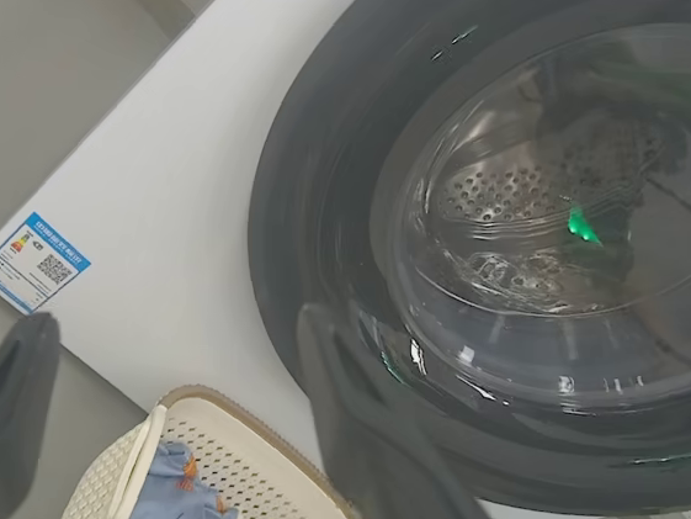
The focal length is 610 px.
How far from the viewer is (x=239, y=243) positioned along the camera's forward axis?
458mm

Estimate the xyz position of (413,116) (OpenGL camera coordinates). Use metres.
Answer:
(0.041, 0.088, -0.394)

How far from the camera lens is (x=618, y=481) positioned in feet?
1.772

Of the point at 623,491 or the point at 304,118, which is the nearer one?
the point at 304,118

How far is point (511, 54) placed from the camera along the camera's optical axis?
1.263ft

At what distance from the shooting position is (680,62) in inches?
15.83

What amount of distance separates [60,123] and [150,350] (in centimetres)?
36.3

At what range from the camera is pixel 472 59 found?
0.377 meters

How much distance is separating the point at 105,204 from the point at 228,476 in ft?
0.978

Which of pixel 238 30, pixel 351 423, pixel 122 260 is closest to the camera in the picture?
pixel 351 423

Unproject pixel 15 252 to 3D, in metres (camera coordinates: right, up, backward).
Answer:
(-0.273, 0.004, -0.468)

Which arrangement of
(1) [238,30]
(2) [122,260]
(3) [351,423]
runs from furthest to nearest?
(2) [122,260] → (1) [238,30] → (3) [351,423]

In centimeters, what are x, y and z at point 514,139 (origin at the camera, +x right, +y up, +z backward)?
(11.2, 8.2, -45.3)

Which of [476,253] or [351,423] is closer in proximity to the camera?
[351,423]

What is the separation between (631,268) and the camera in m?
0.528

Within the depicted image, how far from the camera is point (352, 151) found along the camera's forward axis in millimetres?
394

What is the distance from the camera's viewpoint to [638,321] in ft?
1.791

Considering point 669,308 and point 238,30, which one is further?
point 669,308

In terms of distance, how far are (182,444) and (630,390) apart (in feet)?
1.200

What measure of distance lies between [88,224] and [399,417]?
1.377 ft

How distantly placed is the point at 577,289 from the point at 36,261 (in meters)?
0.440

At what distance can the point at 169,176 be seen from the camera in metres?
0.423

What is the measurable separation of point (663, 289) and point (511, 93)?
0.717ft
